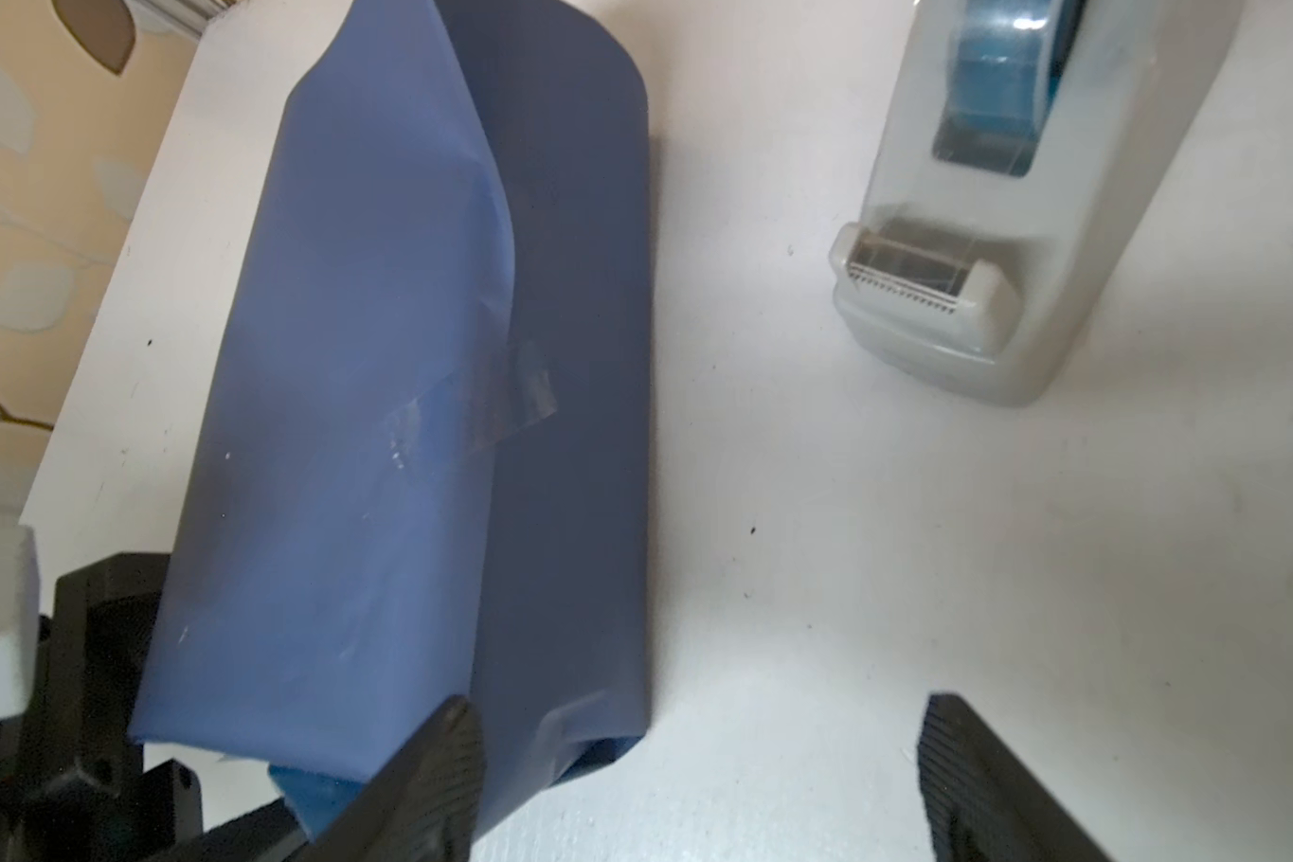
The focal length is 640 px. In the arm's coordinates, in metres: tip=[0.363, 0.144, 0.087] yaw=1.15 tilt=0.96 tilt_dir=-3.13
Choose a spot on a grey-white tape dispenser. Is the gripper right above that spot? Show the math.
Grey-white tape dispenser: pixel (1041, 140)
Going straight down, the gripper lands at: (856, 689)
Gap right in the image ~ 0.062 m
Gap up in the image ~ 0.102 m
Image right, in the arm's axes = (cos(yaw), sin(yaw)) = (cos(1.15), sin(1.15)) = (0.408, 0.913)
Image up, in the arm's axes = (-sin(yaw), cos(yaw)) = (-0.913, 0.408)
Move = gap right * image right + gap up * image up = 0.062 * (0.408, 0.913) + 0.102 * (-0.913, 0.408) = (-0.068, 0.098) m
Target = tip + move = (0.363, 0.144) + (-0.068, 0.098) = (0.295, 0.242) m
Length of the move = sqrt((-0.068)**2 + 0.098**2) = 0.119 m
Lined up (within 0.02 m)? 0.119 >= 0.02, so no
